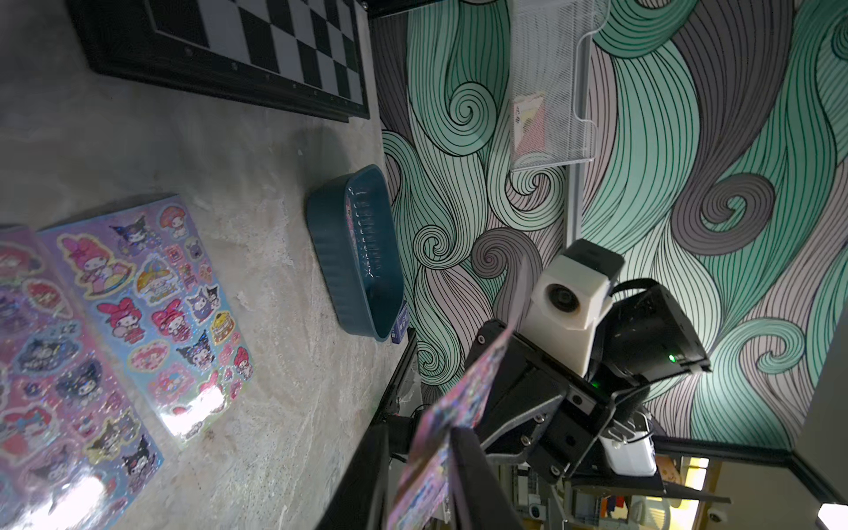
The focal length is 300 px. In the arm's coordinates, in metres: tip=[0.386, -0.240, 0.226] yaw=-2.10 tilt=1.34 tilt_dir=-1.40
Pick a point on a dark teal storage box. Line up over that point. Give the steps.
Dark teal storage box: pixel (363, 317)
Where the gripper would land: (26, 400)
Gap right in the image ≈ 0.290 m
Gap up in the image ≈ 0.057 m
Image right, in the arm's axes = (cos(yaw), sin(yaw)) = (cos(-2.10), sin(-2.10)) = (-0.505, -0.863)
Image up, in the arm's axes = (-sin(yaw), cos(yaw)) = (0.863, -0.505)
Move = gap right · image right + gap up · image up = 0.290 · (-0.505, -0.863) + 0.057 · (0.863, -0.505) = (-0.097, -0.279) m
Goal = tip + move = (0.386, -0.240) + (-0.097, -0.279) = (0.289, -0.519) m
Distance to move = √((-0.097)² + (-0.279)²) = 0.295 m
Lined up to begin with (within 0.02 m)? 0.295 ≥ 0.02, so no
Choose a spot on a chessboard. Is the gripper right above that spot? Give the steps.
Chessboard: pixel (275, 54)
Where the gripper would land: (26, 400)
Gap right in the image ≈ 0.089 m
Gap up in the image ≈ 0.281 m
Image right, in the arm's axes = (cos(yaw), sin(yaw)) = (cos(-2.10), sin(-2.10)) = (-0.505, -0.863)
Image up, in the arm's axes = (-sin(yaw), cos(yaw)) = (0.863, -0.505)
Move = gap right · image right + gap up · image up = 0.089 · (-0.505, -0.863) + 0.281 · (0.863, -0.505) = (0.198, -0.219) m
Goal = tip + move = (0.386, -0.240) + (0.198, -0.219) = (0.584, -0.459) m
Distance to move = √(0.198² + (-0.219)²) = 0.295 m
Lined up (within 0.02 m)? 0.295 ≥ 0.02, so no
